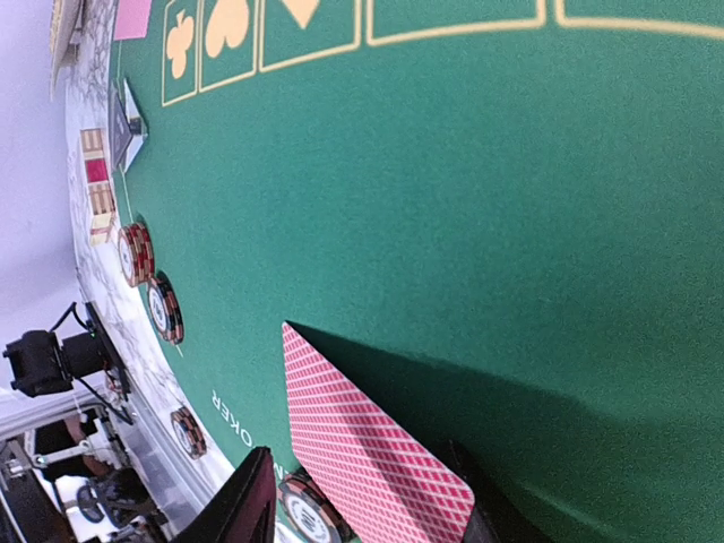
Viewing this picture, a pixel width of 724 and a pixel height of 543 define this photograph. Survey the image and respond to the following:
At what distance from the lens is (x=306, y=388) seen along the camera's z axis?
0.126 meters

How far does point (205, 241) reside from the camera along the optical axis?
16.1 cm

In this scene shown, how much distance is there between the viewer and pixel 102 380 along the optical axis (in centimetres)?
58.5

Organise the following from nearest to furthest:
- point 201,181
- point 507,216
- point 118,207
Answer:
point 507,216 < point 201,181 < point 118,207

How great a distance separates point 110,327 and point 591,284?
1.663ft

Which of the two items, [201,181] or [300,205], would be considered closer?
[300,205]

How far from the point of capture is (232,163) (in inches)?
5.24

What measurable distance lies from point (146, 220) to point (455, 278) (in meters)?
0.204

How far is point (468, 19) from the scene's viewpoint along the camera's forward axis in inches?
2.57

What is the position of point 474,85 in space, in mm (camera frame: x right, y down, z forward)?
(24, -36, 69)

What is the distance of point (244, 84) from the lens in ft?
0.391

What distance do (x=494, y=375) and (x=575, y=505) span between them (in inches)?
1.57

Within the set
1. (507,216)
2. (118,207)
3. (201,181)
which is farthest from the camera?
(118,207)

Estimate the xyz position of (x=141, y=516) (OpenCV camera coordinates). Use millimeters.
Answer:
(-1659, 1946, 2328)

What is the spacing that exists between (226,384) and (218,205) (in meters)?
0.090

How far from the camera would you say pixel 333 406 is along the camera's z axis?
0.113 m

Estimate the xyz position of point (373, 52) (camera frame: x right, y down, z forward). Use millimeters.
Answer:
(5, -51, 83)

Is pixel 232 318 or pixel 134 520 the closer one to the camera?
pixel 232 318

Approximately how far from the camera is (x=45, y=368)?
0.398m

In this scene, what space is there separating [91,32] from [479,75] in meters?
0.435

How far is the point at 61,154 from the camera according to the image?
518 millimetres

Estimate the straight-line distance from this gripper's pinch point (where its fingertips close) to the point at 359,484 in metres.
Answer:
0.021

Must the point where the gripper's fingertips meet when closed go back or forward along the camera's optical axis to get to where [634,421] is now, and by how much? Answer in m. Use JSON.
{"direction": "back", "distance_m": 0.035}

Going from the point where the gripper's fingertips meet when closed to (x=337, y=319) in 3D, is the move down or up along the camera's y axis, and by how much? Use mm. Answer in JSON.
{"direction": "up", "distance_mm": 37}

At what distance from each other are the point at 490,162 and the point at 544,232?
0.017 metres

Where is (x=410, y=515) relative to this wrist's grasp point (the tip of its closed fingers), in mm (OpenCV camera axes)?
(14, 14, -4)
